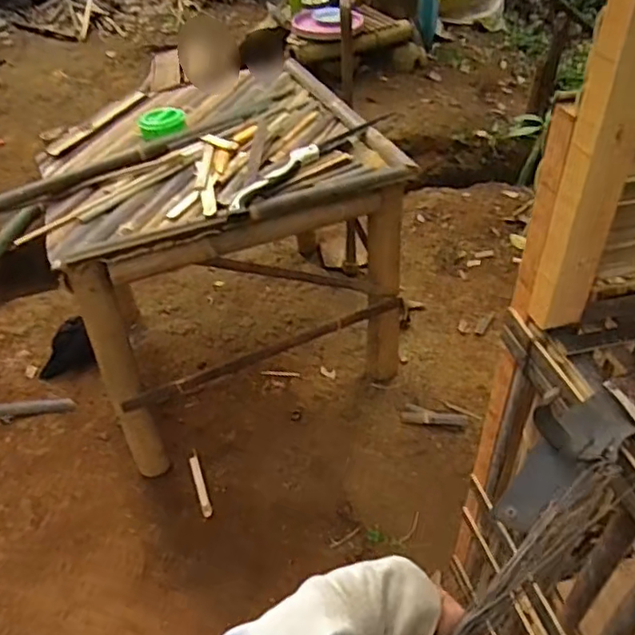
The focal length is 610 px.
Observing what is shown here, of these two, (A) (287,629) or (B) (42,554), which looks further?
(B) (42,554)

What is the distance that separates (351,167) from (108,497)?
3.379ft

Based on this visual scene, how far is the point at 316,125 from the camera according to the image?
5.261ft

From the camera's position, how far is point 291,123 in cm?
159.4

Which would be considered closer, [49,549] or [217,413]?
[49,549]

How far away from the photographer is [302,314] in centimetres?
205.6

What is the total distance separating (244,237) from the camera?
1.302 m

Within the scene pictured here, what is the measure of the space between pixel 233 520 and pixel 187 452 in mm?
229

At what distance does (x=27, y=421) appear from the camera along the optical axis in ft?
5.880

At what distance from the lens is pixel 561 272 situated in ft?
2.135

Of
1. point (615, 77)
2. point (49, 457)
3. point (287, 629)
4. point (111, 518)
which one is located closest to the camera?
point (287, 629)

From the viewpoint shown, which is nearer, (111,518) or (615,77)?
(615,77)

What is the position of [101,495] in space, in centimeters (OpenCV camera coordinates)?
(-56.0, 46.0, 158.7)

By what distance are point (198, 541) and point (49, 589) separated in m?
0.355

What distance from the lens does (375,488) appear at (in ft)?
4.949

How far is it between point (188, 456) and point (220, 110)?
0.953 meters

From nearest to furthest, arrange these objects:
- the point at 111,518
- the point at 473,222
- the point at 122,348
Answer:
the point at 122,348, the point at 111,518, the point at 473,222

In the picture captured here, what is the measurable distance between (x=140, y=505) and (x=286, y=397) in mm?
488

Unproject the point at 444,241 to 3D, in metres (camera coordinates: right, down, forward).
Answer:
(0.497, -0.299, 2.406)

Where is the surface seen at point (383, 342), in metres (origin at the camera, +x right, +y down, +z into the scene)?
(0.183, 0.070, 1.705)

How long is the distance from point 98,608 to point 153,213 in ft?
2.949

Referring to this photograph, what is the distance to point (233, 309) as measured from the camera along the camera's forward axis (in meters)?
2.073

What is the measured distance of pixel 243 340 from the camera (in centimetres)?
198.2
